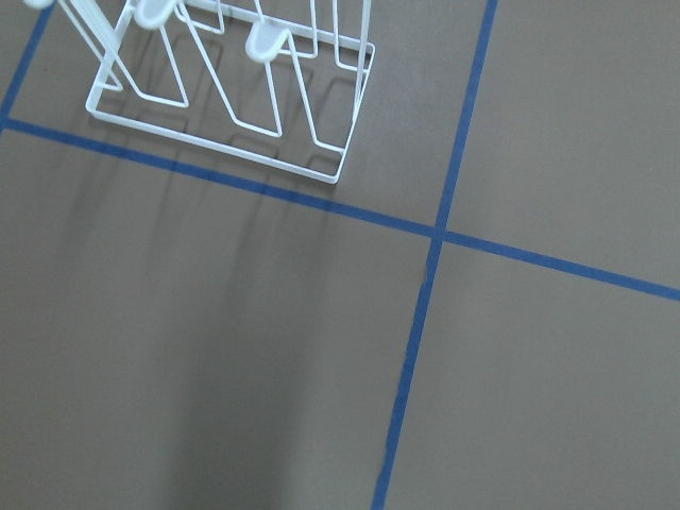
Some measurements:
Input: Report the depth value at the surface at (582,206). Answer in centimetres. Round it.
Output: ~44 cm
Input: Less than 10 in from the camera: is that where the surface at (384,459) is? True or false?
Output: false
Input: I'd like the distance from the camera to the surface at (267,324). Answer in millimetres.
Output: ~410 mm
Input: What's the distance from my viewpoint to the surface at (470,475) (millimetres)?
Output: ~393 mm
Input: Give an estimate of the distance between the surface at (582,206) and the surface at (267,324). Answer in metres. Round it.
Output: ~0.30 m
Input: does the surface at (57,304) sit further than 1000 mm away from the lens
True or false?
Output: false
